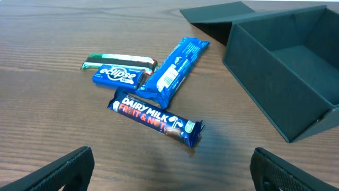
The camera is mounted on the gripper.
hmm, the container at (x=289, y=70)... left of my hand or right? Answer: Looks like right.
